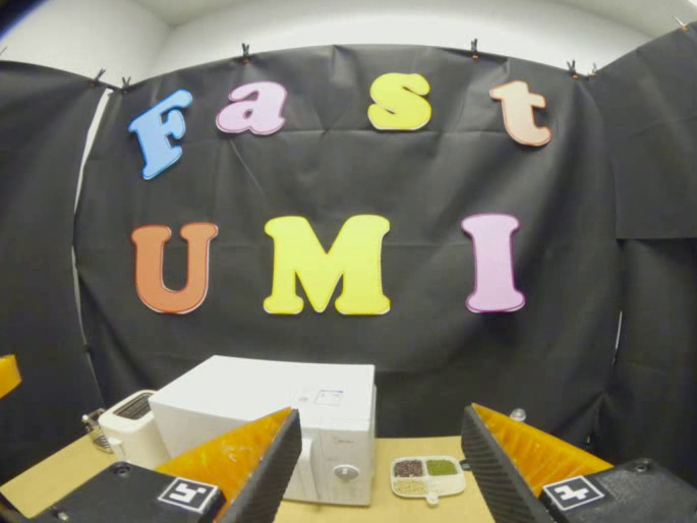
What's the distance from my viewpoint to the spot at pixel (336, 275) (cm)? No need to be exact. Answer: about 92 centimetres
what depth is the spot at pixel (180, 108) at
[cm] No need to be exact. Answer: about 93 centimetres
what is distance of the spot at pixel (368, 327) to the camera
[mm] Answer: about 893 millimetres
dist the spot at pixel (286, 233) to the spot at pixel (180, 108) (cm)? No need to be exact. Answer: about 69 centimetres
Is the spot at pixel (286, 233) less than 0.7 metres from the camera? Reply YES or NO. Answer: NO
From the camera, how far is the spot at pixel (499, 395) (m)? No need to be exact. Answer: about 0.82 metres
